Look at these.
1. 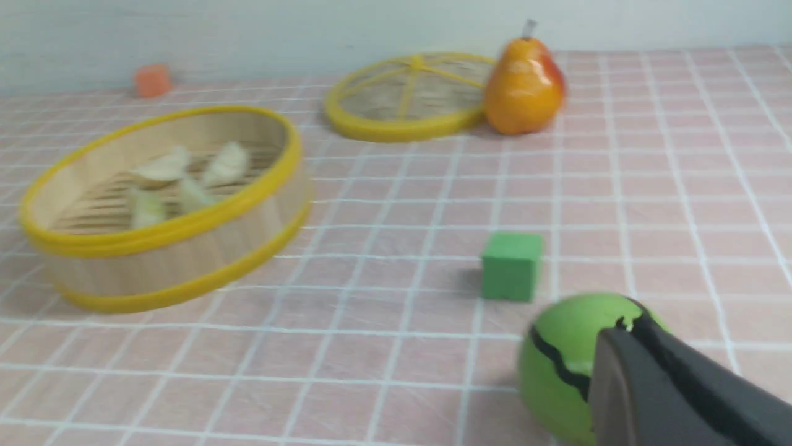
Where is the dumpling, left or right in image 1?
left
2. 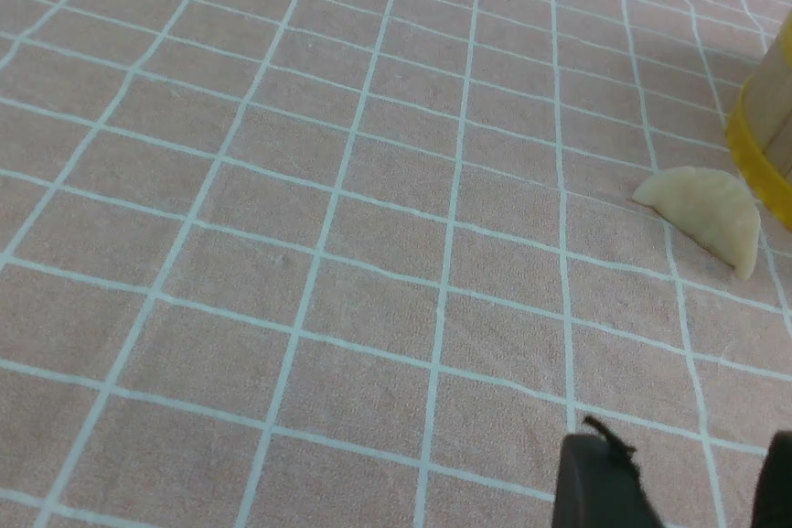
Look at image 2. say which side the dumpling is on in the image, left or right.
right
